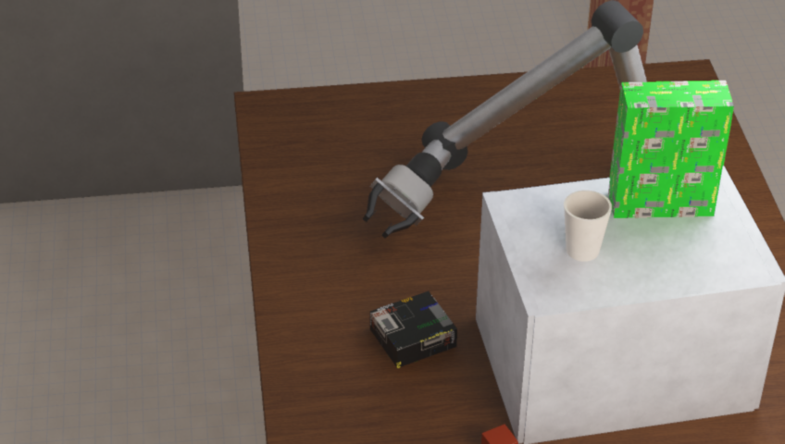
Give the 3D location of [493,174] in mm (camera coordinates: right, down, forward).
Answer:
(180, -85, 2958)

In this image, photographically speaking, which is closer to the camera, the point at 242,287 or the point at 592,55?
the point at 592,55

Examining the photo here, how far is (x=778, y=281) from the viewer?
236.6 cm

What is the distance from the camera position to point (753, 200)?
2.910m

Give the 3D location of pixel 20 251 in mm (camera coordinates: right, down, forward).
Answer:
(-845, 66, 3793)

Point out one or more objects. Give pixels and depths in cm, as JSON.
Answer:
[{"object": "cup", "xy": [585, 223], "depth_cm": 233.6}]

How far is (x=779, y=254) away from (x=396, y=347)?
2.291 ft

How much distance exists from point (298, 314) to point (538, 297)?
50.0 cm

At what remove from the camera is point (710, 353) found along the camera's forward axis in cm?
243.0

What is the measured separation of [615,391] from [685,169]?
34.0 cm

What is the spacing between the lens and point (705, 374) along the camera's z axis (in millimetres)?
2458

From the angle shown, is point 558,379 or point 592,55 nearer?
point 558,379

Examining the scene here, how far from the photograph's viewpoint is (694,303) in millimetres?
2354

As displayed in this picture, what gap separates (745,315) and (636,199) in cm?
23.0

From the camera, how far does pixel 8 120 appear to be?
3.761 metres

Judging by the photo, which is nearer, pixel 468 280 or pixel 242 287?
pixel 468 280

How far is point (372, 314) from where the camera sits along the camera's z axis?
2629mm

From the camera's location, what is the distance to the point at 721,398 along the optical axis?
2502 mm
